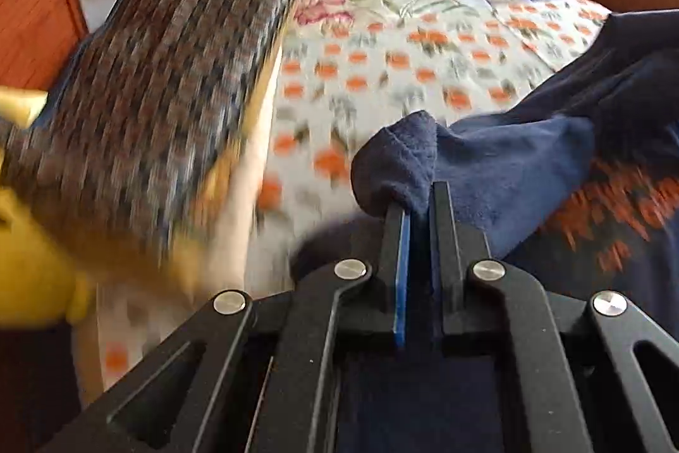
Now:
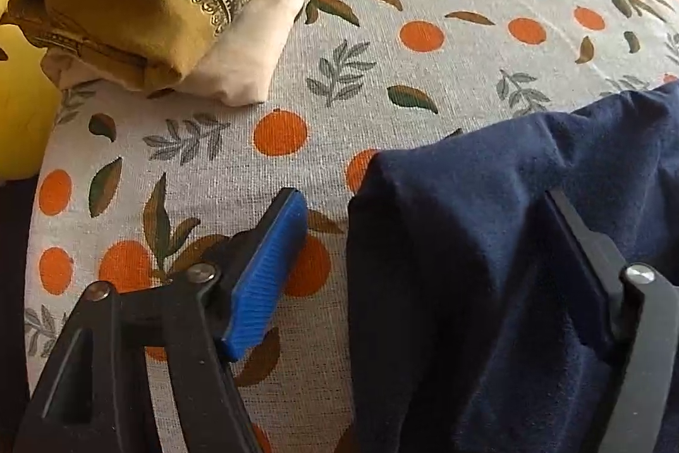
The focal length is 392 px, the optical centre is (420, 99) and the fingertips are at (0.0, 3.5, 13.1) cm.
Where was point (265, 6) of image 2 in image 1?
[228, 230]
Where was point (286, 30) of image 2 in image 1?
[245, 245]
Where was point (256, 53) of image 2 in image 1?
[231, 267]
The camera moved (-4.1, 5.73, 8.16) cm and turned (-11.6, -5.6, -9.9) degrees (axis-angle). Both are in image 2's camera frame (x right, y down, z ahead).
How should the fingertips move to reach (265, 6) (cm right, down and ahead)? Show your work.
Match in image 1: (228, 230)
Lens distortion: too large to triangulate
Depth ≈ 15.8 cm
Right of the camera ≈ -6.8 cm
Down from the camera ≈ -4.1 cm
From the fingertips = (right, down, depth) - fingertips = (-6.8, -4.1, 15.8) - (0.0, 3.5, 13.1) = (-6.8, -7.6, 2.7) cm
Would closing now pinch that exact spot? no
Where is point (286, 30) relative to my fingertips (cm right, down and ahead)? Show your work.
Match in image 1: (245, 245)
Lens distortion: too large to triangulate
Depth ≈ 16.4 cm
Right of the camera ≈ -5.9 cm
Down from the camera ≈ -3.0 cm
From the fingertips = (right, down, depth) - fingertips = (-5.9, -3.0, 16.4) - (0.0, 3.5, 13.1) = (-5.9, -6.5, 3.3) cm
Would closing now pinch that exact spot? no
